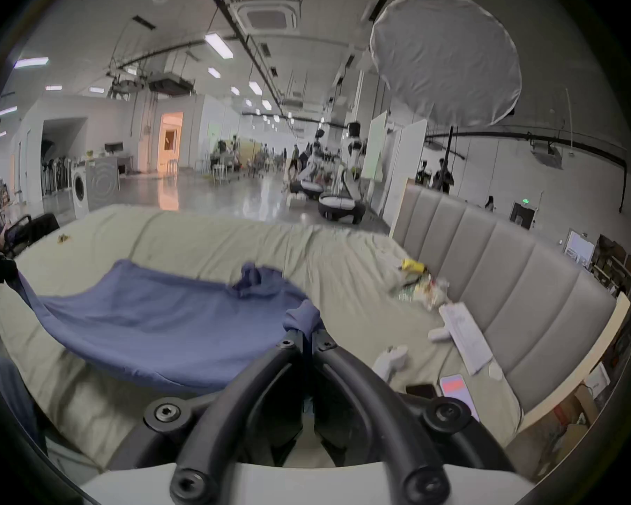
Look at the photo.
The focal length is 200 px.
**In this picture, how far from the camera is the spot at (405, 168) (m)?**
2.629 metres.

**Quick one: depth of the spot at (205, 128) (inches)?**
204.6 inches.

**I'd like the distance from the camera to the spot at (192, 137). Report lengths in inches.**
201.0 inches.

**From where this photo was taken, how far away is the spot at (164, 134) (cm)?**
475.6 centimetres.

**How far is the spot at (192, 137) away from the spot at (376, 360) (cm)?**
757.7 centimetres.

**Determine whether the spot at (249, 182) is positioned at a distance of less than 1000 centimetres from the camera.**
Yes.

